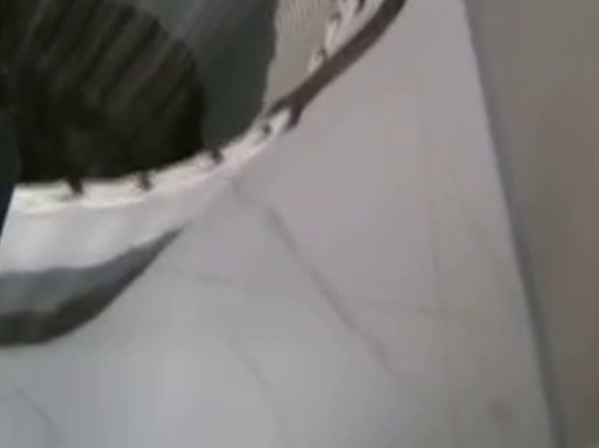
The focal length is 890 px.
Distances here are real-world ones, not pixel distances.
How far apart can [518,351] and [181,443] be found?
18.62 inches

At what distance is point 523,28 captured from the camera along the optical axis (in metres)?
1.268

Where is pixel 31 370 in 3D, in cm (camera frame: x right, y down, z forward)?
(-25.7, 13.8, 85.6)

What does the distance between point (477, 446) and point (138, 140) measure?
533 millimetres

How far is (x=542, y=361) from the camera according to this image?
1159mm

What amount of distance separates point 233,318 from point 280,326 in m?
0.058

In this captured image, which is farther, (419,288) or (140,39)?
(419,288)

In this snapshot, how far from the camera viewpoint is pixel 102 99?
0.946m

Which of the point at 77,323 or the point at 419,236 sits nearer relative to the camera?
the point at 77,323

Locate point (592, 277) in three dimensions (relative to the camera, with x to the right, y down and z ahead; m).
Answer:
(0.361, 0.064, 1.118)

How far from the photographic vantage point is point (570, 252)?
1150mm

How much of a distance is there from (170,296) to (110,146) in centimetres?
17.3

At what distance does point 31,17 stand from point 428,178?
22.20 inches

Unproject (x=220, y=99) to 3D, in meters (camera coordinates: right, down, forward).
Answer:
(-0.075, -0.116, 0.817)

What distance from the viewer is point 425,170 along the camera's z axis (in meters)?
1.203

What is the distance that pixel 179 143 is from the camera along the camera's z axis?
88.8 cm

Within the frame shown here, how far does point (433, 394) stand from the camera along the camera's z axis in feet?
3.508

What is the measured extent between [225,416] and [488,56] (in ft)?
2.276

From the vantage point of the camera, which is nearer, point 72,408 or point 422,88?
point 72,408

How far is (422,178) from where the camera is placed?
3.915 feet

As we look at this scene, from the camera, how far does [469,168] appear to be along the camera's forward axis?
48.98 inches
